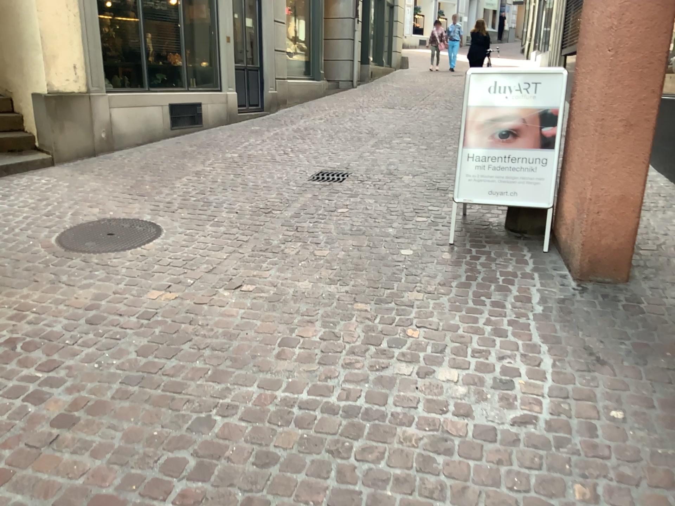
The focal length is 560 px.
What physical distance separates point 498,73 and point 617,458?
2.59 metres

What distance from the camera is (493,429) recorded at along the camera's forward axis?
2062mm

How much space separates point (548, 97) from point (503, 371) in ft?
6.55

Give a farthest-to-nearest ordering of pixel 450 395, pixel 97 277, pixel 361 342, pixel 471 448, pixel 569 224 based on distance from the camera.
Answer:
1. pixel 97 277
2. pixel 569 224
3. pixel 361 342
4. pixel 450 395
5. pixel 471 448

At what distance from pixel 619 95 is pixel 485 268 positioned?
1.19m

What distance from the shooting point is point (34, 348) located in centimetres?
267

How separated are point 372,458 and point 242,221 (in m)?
2.77

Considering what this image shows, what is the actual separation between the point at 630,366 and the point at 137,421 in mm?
2060

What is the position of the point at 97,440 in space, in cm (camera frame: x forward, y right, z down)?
(206, -86, 69)

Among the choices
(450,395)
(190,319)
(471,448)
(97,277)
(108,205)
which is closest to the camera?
(471,448)

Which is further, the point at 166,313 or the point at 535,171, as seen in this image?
the point at 535,171

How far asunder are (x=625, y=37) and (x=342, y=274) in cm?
197

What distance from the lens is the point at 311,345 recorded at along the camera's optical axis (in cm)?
266

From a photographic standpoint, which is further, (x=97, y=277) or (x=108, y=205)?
(x=108, y=205)

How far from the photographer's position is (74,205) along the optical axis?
478 cm

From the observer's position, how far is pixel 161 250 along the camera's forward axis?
385 cm

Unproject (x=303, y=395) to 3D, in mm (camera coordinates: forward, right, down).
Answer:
(2293, -118, 583)

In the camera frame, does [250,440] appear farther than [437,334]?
No

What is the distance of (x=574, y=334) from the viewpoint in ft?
8.73

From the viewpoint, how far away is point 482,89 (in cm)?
368

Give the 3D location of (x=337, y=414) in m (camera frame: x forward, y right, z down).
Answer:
(2.18, 0.02, 0.63)

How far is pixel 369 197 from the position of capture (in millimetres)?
4895

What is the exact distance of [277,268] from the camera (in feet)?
11.6
